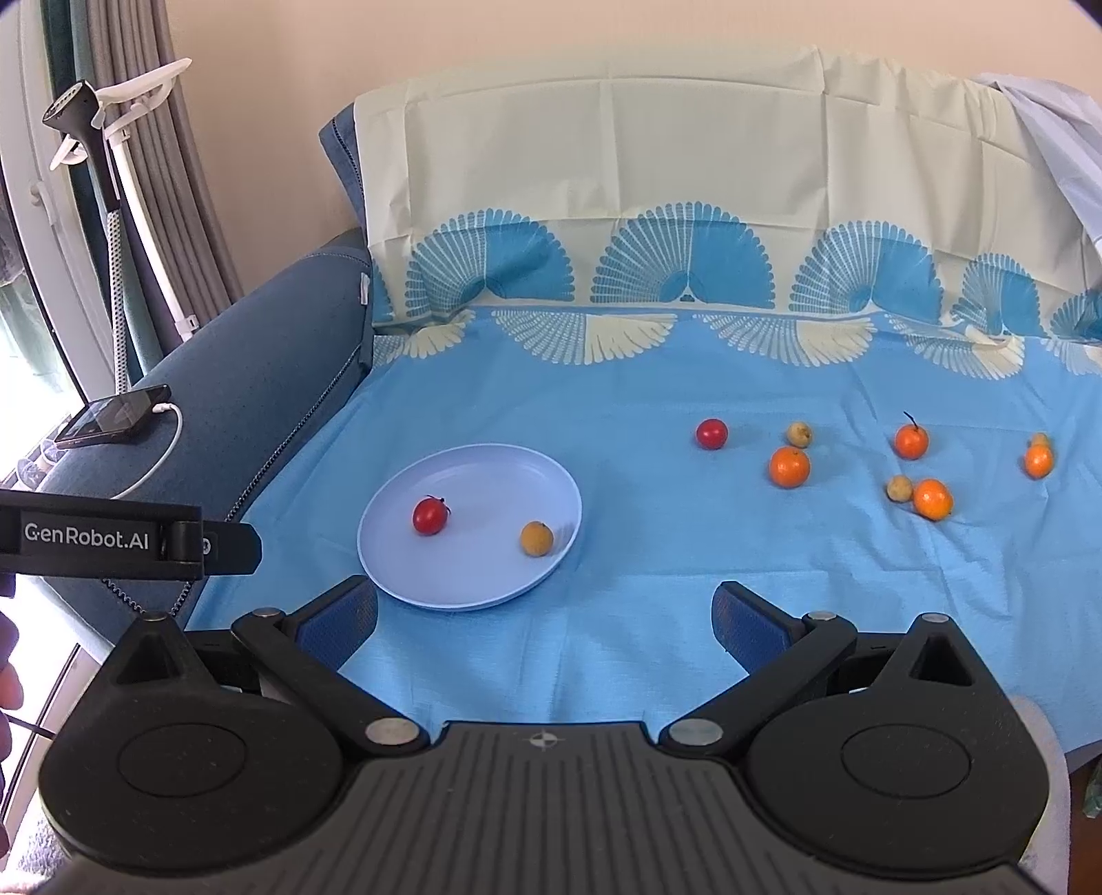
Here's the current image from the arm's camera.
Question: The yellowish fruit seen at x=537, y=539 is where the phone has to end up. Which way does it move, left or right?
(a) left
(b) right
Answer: b

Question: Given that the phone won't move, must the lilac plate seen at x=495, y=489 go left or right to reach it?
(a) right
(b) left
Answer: b

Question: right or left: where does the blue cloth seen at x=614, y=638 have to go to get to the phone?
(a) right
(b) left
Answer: b

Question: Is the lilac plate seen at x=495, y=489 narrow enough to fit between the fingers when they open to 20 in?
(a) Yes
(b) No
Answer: a

